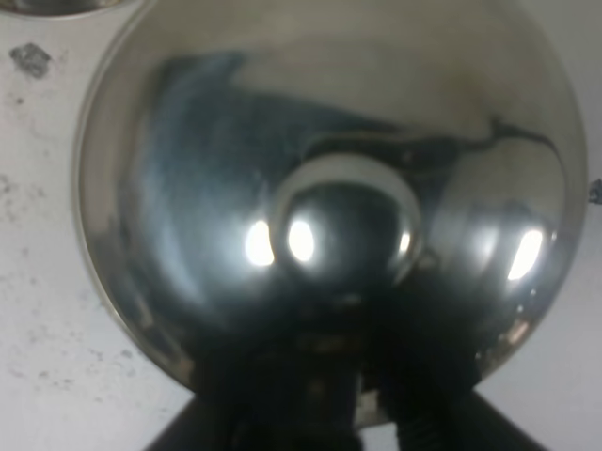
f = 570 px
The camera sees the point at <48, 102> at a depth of 16.7 cm.
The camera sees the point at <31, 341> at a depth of 17.6 cm.
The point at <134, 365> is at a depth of 17.8 cm.
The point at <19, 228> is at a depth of 17.2 cm.
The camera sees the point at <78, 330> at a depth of 17.6 cm.
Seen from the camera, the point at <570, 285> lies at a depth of 18.1 cm.
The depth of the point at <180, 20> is 16.1 cm.
